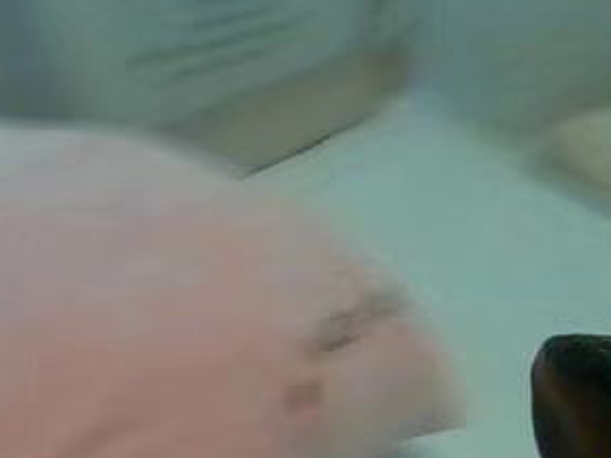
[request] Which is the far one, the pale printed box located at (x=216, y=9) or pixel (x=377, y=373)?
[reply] The pale printed box located at (x=216, y=9).
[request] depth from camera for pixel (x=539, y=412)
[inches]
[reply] 4.3 inches.
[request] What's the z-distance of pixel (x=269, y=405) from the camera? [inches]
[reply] 12.0 inches.
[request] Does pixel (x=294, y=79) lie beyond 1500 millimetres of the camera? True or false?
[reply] False.
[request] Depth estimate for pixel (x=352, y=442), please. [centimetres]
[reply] 33.6 centimetres.
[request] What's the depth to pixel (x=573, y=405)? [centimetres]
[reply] 9.9 centimetres.
